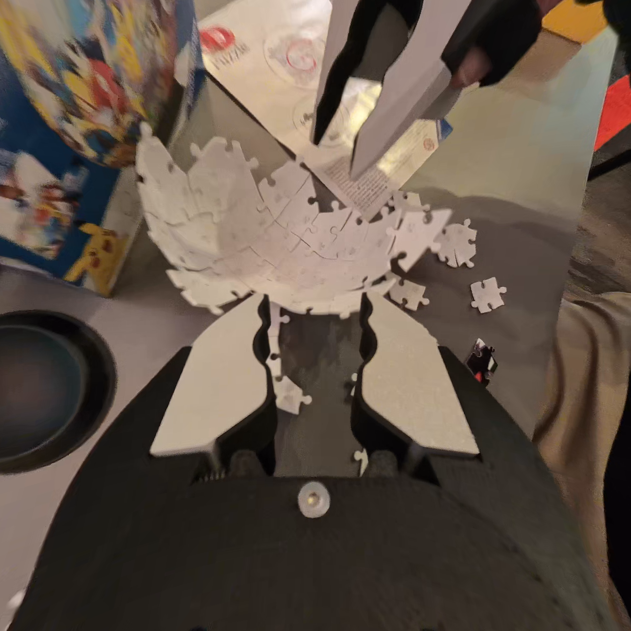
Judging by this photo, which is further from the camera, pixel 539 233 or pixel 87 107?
pixel 539 233

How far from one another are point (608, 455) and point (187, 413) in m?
0.341

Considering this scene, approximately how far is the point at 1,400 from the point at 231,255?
14.4cm

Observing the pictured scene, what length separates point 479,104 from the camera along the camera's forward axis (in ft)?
0.902

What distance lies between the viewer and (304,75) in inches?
9.09

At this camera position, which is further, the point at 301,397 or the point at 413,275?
the point at 413,275

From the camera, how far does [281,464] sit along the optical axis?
179 mm

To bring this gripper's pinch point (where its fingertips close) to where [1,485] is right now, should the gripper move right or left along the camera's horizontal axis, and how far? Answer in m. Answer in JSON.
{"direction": "left", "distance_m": 0.173}

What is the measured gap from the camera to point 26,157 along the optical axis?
0.316 ft

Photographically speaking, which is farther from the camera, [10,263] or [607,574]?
[607,574]

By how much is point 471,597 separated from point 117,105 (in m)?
0.210

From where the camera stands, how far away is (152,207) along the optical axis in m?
0.132

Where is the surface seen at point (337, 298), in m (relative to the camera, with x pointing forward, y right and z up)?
(0.165, 0.014, 0.011)

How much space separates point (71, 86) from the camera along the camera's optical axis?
105mm

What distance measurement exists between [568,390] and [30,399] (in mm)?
417

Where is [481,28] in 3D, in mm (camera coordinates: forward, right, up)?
(106, 66, 115)

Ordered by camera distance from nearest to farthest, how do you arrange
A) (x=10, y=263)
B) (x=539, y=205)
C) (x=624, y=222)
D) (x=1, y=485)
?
(x=10, y=263)
(x=1, y=485)
(x=539, y=205)
(x=624, y=222)

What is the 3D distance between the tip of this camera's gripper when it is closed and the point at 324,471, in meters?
0.125

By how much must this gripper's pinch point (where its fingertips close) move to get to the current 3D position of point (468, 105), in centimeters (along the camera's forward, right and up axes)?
(12.8, 15.6, 20.5)

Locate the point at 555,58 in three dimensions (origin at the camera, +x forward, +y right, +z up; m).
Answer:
(0.315, 0.285, 0.305)

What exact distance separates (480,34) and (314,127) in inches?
3.54

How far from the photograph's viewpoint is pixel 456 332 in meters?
0.225

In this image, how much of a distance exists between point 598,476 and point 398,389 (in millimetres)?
285

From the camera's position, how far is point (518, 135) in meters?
0.280

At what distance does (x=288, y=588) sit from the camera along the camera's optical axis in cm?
3.9

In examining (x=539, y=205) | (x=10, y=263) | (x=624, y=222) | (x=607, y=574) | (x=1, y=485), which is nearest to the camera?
(x=10, y=263)

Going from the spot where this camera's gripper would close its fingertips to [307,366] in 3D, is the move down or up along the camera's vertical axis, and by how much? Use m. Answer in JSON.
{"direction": "down", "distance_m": 0.048}
